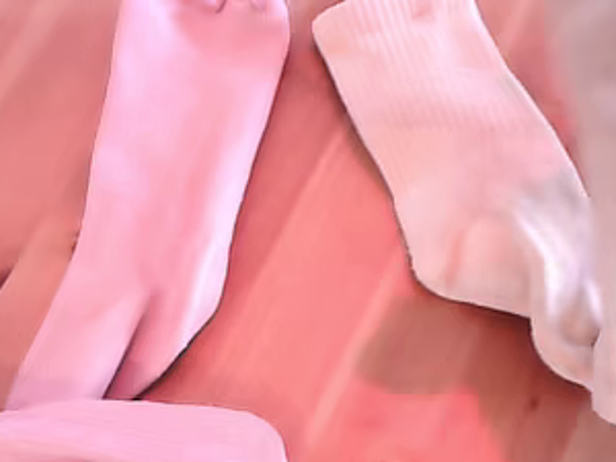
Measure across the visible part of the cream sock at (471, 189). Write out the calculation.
Actual size ≈ 7.2 cm
Edge pixels: (399, 221), (563, 150)
Size in the image = √((563 - 399)² + (221 - 150)²) = 179 px
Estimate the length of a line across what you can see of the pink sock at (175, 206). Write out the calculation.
Actual size ≈ 6.4 cm
Edge pixels: (88, 181), (232, 222)
Size in the image = √((232 - 88)² + (222 - 181)²) = 150 px
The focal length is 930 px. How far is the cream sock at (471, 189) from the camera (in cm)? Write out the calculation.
Depth = focal length · actual size / size in the image = 930 · 7.2 / 179 = 37.4 cm
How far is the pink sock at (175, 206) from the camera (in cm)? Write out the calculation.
Depth = focal length · actual size / size in the image = 930 · 6.4 / 150 = 39.7 cm
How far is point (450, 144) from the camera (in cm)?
37.8
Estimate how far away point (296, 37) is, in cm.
41.6
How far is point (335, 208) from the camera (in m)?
0.390
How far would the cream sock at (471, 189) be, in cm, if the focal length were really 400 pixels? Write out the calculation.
Depth = focal length · actual size / size in the image = 400 · 7.2 / 179 = 16.1 cm
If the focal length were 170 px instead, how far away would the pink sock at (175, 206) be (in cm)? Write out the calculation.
Depth = focal length · actual size / size in the image = 170 · 6.4 / 150 = 7.3 cm
